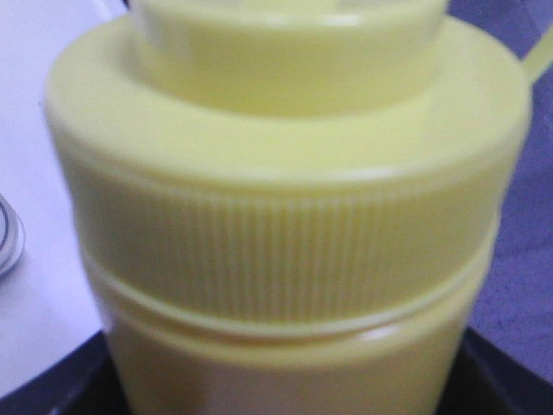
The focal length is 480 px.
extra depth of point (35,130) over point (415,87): 21 cm
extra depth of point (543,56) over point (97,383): 4 cm
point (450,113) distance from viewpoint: 6 cm
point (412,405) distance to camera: 7 cm
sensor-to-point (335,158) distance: 5 cm
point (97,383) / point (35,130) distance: 25 cm
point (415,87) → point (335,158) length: 2 cm
